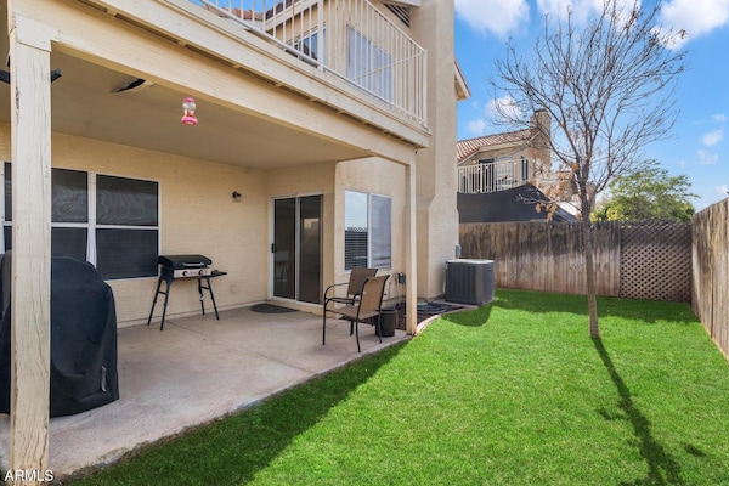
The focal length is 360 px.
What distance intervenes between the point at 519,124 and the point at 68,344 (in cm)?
641

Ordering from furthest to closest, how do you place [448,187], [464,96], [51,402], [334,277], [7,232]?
1. [464,96]
2. [448,187]
3. [334,277]
4. [7,232]
5. [51,402]

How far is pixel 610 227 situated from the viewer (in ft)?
28.1

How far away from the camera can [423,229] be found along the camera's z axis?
8.16 m

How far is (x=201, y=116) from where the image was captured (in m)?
4.02

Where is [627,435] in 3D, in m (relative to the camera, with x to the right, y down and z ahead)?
(1.98, 1.45, 2.80)

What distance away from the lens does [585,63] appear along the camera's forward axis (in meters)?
5.34

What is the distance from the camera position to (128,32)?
2229 mm

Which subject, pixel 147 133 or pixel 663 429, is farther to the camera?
pixel 147 133

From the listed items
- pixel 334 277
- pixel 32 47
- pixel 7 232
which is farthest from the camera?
pixel 334 277

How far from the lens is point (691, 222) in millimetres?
7414

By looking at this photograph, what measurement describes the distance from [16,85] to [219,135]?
3.01 meters

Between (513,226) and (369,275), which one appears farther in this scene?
(513,226)

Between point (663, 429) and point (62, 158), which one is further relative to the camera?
point (62, 158)

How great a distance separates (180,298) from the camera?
6.05m

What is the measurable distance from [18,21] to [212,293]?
4611 millimetres

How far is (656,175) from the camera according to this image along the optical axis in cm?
1796

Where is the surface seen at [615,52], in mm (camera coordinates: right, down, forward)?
(3545, -2694, 5212)

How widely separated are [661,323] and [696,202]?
17008 mm

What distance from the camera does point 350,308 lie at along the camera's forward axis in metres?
4.97

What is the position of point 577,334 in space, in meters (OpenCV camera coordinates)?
(3.13, 1.35, 5.43)

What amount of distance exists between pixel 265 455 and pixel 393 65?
200 inches

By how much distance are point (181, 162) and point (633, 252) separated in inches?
375
